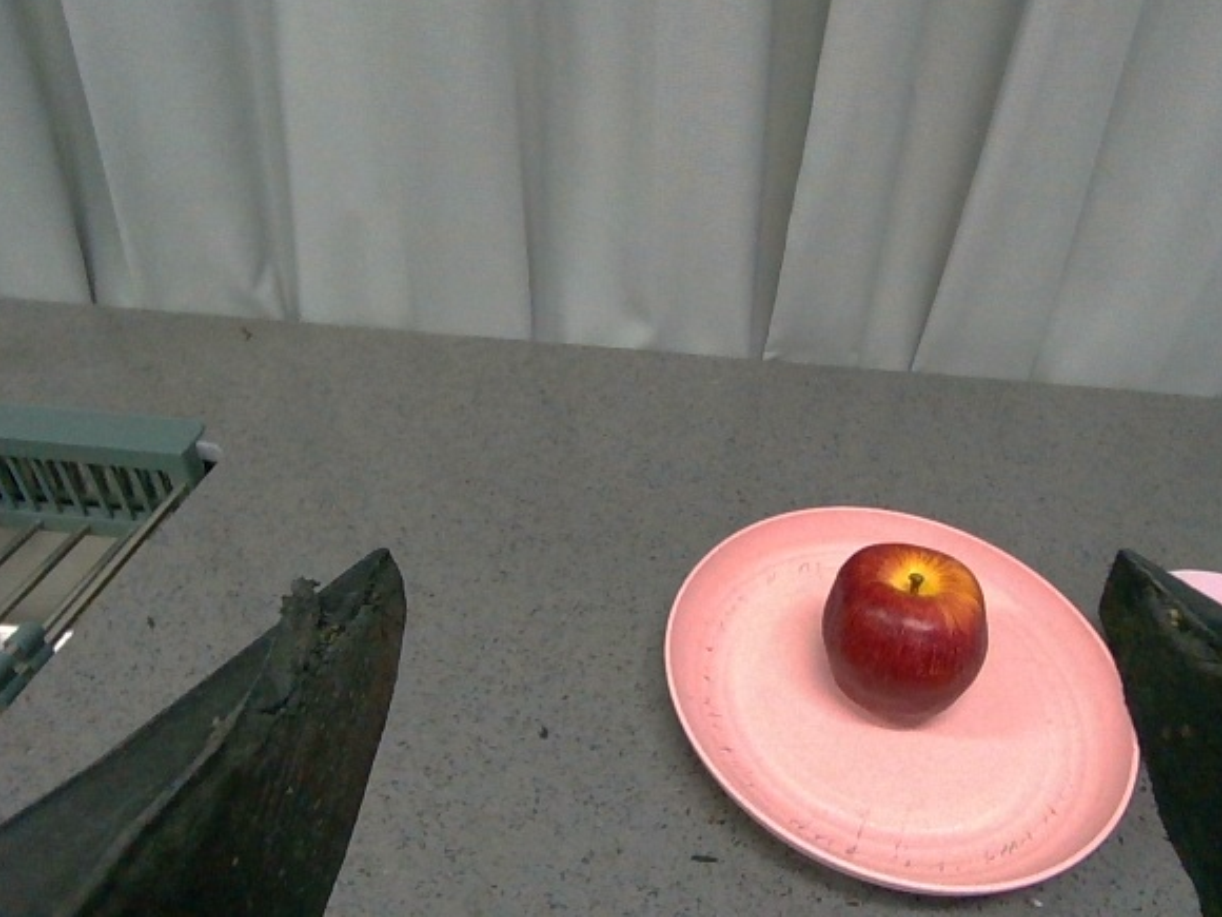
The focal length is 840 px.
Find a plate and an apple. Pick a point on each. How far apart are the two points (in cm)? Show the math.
Plate: at (984, 800), depth ≈ 38.1 cm
Apple: at (904, 612), depth ≈ 37.8 cm
Difference in the image plane ≈ 9.5 cm
Depth difference = 38.1 - 37.8 = 0.3 cm
Distance = √(difference in the image plane² + depth difference²) = √(9.5² + 0.3²) = 9.5 cm
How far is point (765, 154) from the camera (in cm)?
64.0
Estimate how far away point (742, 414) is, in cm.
65.1
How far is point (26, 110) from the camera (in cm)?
66.1
